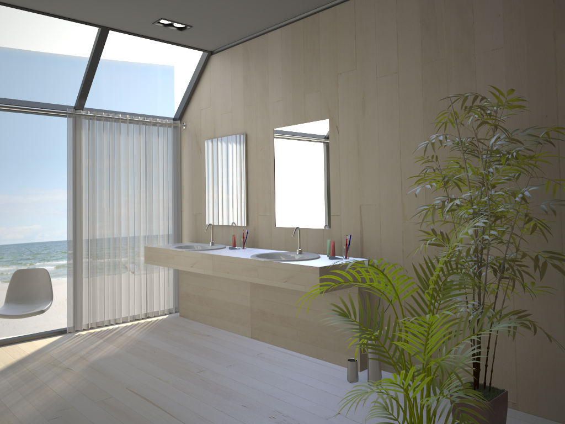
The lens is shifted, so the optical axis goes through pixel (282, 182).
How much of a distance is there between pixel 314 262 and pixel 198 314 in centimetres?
201

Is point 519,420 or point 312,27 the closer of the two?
point 519,420

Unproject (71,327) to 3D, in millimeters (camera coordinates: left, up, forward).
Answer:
(1949, -1333, 4509)

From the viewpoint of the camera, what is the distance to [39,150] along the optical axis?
13.7 meters

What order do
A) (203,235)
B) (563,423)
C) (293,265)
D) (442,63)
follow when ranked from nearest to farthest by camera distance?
(563,423) → (442,63) → (293,265) → (203,235)

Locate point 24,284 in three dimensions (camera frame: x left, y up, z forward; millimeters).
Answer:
(2165, -855, 4100)

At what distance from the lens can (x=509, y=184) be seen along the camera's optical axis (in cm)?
282

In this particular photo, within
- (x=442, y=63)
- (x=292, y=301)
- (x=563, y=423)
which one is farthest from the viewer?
(x=292, y=301)

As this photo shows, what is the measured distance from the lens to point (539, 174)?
270 cm

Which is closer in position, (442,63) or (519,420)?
(519,420)

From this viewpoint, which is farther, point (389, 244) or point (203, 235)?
point (203, 235)

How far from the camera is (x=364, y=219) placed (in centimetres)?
358

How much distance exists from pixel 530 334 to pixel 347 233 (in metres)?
1.40

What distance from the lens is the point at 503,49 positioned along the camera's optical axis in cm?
285

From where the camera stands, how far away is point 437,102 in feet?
10.4

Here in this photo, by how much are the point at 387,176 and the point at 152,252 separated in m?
2.56

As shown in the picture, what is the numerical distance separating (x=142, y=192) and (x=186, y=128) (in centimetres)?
87

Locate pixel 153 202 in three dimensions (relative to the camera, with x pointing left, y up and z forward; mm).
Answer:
(1359, -207, 5152)

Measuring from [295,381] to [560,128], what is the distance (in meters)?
2.24

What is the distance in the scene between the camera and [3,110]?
430 cm

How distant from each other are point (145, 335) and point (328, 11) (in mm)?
3249

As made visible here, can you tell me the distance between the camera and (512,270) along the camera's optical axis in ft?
7.60

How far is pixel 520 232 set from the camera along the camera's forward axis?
9.10 feet
